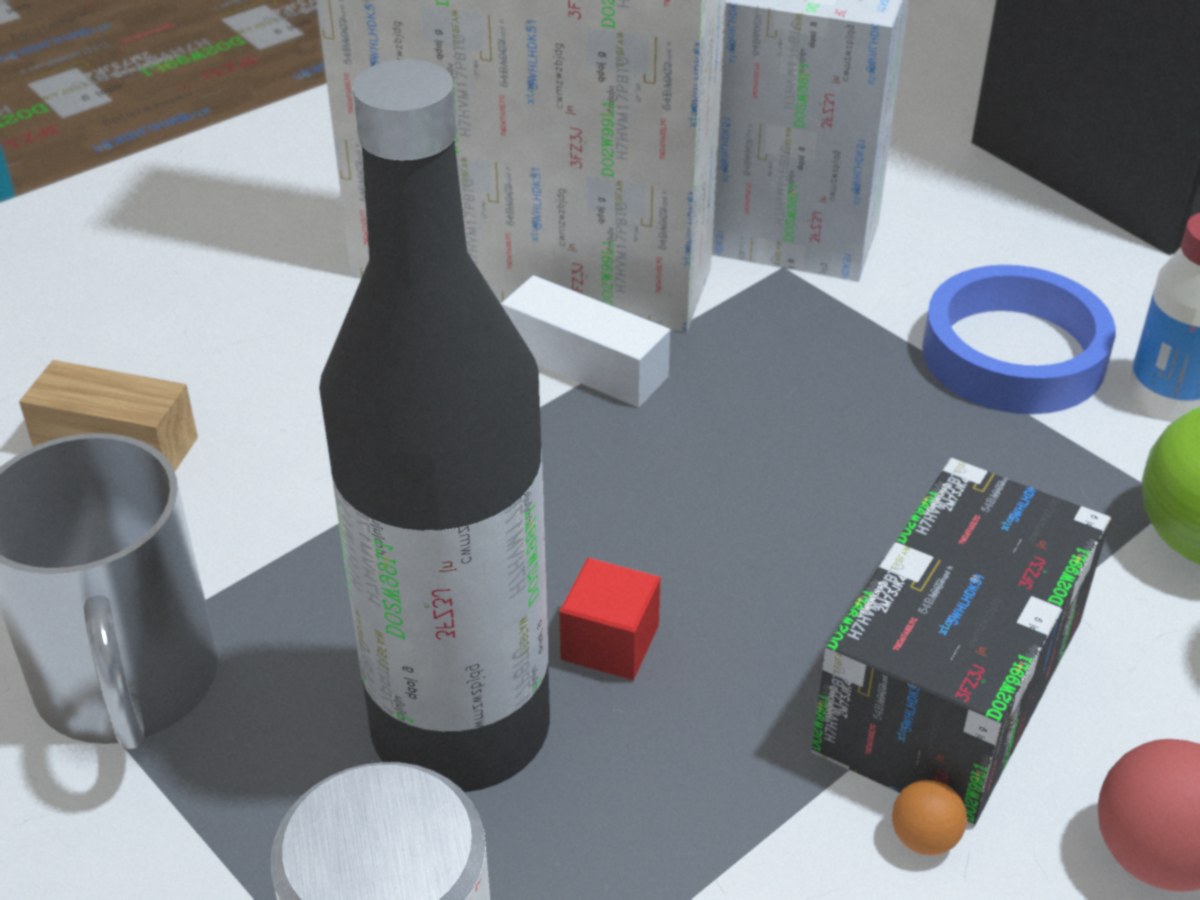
Distance of the bottle at pixel (436, 461) from the lens? A rough figure will do. Use a full sentence.
Along the camera's viewing axis, the bottle at pixel (436, 461) is 55 cm out.
Tell which is farther away: the mug at pixel (105, 598) or the block at pixel (109, 408). Use a full sentence.
Of the pair the mug at pixel (105, 598) and the block at pixel (109, 408), the one farther out is the block.
Camera-to-pixel (187, 582) range? A rough figure will do. Tell me briefly.
Pixel (187, 582) lies at roughly 67 cm from the camera.
Give me the depth of pixel (833, 175). A rough figure will do. Tell me briefly.
Pixel (833, 175) lies at roughly 89 cm from the camera.
Which is the more faraway one, pixel (20, 529) or pixel (544, 81)? Use a full sentence.
Measured from the camera, the farther of pixel (20, 529) and pixel (544, 81) is pixel (544, 81).
From the camera, how far is pixel (84, 439)? A rough figure will do. Use a full sentence.
From where the picture was taken, pixel (84, 439) is about 68 cm away.
Has pixel (900, 626) got more than 40 cm of space between it and the camera?
Yes
Pixel (754, 434) — depth? A rough figure will do. Tell me briefly.
The depth of pixel (754, 434) is 83 cm.
